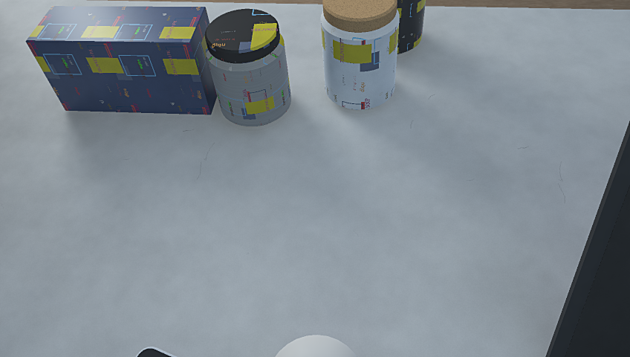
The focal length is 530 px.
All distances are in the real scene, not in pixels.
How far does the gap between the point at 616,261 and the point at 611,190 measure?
0.155ft

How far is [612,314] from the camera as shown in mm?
330

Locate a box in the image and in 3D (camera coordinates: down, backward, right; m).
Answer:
(126,59), at (-0.117, -0.516, -0.184)

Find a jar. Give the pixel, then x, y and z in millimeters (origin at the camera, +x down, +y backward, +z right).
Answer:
(359, 51), at (-118, -490, 42)

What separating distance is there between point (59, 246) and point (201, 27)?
9.64 inches

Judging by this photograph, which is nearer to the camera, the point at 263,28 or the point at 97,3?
the point at 263,28

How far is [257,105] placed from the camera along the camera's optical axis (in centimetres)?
52.0

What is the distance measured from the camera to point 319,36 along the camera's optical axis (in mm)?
641

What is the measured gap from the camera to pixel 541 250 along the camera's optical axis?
0.433 metres

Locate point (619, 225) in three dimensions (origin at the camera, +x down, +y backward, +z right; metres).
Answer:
(0.027, -0.306, 0.177)

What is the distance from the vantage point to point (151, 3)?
71.5cm

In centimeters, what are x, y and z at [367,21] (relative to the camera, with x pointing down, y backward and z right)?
(-13.9, -47.0, 4.7)

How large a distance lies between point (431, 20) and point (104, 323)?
0.494 metres

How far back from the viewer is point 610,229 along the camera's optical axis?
0.309m

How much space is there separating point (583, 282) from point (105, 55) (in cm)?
45.6

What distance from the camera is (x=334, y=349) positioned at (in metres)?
0.329

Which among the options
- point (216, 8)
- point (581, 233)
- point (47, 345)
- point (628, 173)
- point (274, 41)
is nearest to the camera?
point (628, 173)

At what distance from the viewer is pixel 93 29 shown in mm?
517

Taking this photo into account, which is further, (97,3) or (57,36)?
(97,3)
